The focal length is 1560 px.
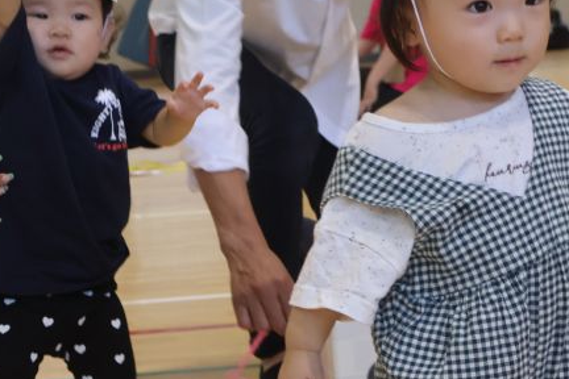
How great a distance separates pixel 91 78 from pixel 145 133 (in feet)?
0.41

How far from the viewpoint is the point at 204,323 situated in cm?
406

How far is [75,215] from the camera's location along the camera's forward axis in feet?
7.95

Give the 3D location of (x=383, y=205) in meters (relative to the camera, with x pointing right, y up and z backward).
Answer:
(0.10, -0.02, -1.62)

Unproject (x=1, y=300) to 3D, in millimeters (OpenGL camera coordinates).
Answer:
(-435, -172, -2431)

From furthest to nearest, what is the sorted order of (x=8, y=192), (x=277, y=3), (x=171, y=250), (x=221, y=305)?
(x=171, y=250), (x=221, y=305), (x=277, y=3), (x=8, y=192)

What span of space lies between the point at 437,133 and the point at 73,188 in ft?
2.97

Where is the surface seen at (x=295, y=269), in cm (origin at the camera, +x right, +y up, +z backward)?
(2, -17, -324)

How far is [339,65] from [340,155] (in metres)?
1.63

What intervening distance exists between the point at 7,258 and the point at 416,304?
0.95 m

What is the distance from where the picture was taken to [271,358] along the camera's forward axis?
3.23 metres

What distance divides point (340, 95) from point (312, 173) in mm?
175

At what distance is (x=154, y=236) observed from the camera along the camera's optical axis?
5.72 m

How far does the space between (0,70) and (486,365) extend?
1055mm

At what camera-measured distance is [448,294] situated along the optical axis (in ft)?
5.37

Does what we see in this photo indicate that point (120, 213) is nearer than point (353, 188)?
No

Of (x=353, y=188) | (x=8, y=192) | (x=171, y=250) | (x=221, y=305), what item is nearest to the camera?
(x=353, y=188)

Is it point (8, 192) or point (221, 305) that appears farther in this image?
point (221, 305)

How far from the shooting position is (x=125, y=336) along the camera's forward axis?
8.29 feet

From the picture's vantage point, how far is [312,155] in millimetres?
3178

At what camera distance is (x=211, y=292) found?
450cm

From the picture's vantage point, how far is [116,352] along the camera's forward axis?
2.50 meters

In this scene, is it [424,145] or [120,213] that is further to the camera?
[120,213]
